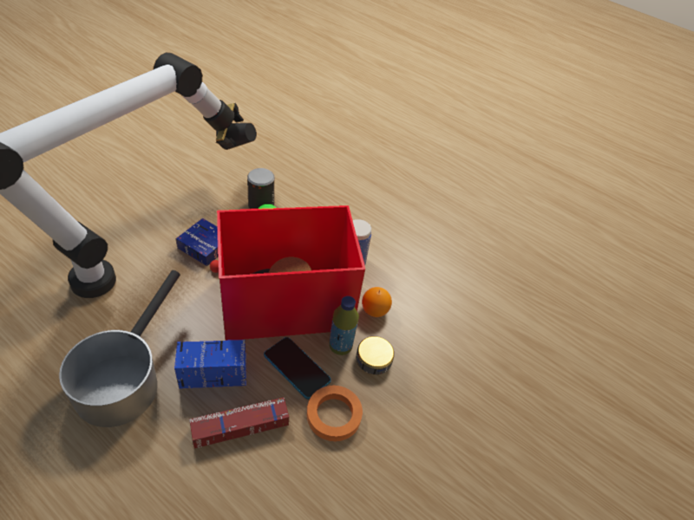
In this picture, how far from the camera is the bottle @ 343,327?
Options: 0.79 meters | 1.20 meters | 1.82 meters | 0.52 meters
1.20 meters
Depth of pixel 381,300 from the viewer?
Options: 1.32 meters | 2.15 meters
1.32 meters
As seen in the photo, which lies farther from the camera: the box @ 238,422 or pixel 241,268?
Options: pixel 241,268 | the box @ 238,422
pixel 241,268
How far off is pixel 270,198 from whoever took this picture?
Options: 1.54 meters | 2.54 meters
1.54 meters
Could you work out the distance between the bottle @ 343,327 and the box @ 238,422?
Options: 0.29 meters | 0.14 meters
0.29 meters
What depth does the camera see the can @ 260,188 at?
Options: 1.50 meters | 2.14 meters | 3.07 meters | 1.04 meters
1.50 meters
